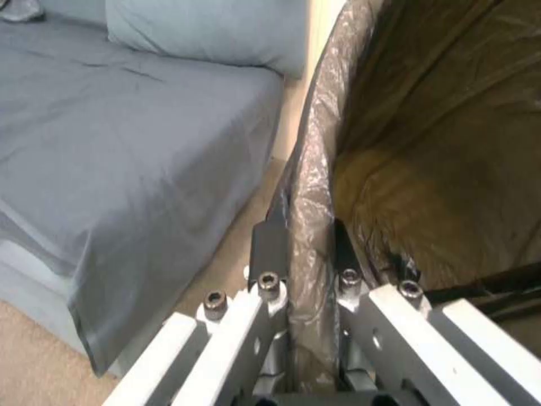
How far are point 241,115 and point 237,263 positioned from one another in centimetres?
28.5

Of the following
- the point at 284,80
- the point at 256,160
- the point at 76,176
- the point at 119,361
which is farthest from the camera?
the point at 284,80

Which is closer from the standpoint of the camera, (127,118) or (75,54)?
(127,118)

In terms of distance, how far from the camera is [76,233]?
32.9 cm

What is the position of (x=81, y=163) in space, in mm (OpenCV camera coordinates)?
(-287, -50, 421)

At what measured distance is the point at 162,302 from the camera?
47.9 cm

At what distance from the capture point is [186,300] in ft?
2.100

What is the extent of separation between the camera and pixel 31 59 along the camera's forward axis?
0.709 meters

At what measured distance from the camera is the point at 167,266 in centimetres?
46.4

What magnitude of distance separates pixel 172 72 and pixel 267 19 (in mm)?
284

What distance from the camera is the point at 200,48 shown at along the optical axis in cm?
81.2

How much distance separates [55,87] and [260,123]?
1.521 ft

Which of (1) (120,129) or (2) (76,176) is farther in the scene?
(1) (120,129)

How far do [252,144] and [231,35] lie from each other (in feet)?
0.877

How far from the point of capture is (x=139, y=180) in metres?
0.411

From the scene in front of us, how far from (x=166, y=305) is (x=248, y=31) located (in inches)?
23.24

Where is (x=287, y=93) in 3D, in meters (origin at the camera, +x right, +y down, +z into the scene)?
(0.061, -0.299, 0.981)

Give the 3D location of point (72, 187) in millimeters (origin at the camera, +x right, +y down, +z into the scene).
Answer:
(-271, -20, 379)

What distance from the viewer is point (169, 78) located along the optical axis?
0.715 m

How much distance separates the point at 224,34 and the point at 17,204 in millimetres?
604

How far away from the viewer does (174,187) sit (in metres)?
0.454

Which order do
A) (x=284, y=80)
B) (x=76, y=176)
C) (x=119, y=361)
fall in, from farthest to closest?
(x=284, y=80)
(x=119, y=361)
(x=76, y=176)

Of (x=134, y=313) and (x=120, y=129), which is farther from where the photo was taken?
(x=120, y=129)
